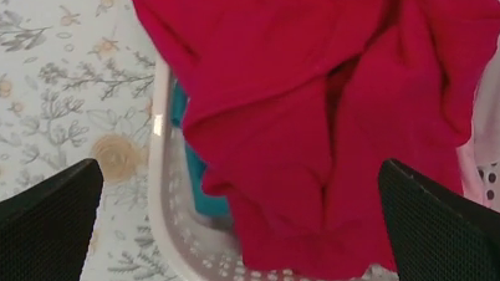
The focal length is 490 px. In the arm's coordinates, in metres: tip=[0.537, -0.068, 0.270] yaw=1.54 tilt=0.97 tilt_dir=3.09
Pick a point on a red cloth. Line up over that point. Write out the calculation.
Red cloth: at (321, 13)
Where the gripper would land: (237, 163)
Error right in the image ≈ 0.046 m
Error up in the image ≈ 0.080 m
Image right, in the arm's axes = (cos(yaw), sin(yaw)) = (cos(1.54), sin(1.54)) = (0.031, 1.000)
Image up, in the arm's axes = (-sin(yaw), cos(yaw)) = (-1.000, 0.031)
Move = error right × image right + error up × image up = 0.046 × (0.031, 1.000) + 0.080 × (-1.000, 0.031) = (-0.079, 0.048) m
Goal = tip + move = (0.537, -0.068) + (-0.079, 0.048) = (0.458, -0.020) m
Length of the move = √((-0.079)² + 0.048²) = 0.092 m
Lined up to begin with (within 0.02 m)? 0.092 ≥ 0.02, so no
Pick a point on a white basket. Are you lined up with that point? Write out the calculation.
White basket: at (199, 246)
Where the gripper would land: (237, 163)
Error right in the image ≈ -0.025 m
Error up in the image ≈ -0.057 m
Image right, in the arm's axes = (cos(yaw), sin(yaw)) = (cos(1.54), sin(1.54)) = (0.031, 1.000)
Image up, in the arm's axes = (-sin(yaw), cos(yaw)) = (-1.000, 0.031)
Move = error right × image right + error up × image up = -0.025 × (0.031, 1.000) + (-0.057) × (-1.000, 0.031) = (0.056, -0.027) m
Goal = tip + move = (0.537, -0.068) + (0.056, -0.027) = (0.593, -0.095) m
Length of the move = √(0.056² + (-0.027)²) = 0.062 m
Lined up (within 0.02 m)? 0.062 ≥ 0.02, so no
